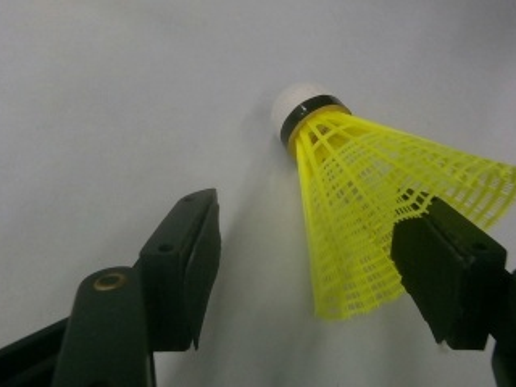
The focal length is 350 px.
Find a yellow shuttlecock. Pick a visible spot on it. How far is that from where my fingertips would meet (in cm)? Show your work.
Where the fingertips would meet: pixel (304, 213), depth ≈ 11.2 cm
Yellow shuttlecock: pixel (353, 145), depth ≈ 8.9 cm
Ahead = object depth - fingertip depth = 8.9 - 11.2 = -2.3 cm
Right of the fingertips ≈ 1.0 cm
Down from the fingertips ≈ -1.9 cm
Straight-line distance = sqrt(ahead^2 + right^2 + down^2) = sqrt((-2.3)^2 + 1.0^2 + (-1.9)^2) = 3.1 cm
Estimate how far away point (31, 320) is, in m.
0.106
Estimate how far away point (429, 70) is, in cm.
17.0
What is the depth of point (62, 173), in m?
0.126
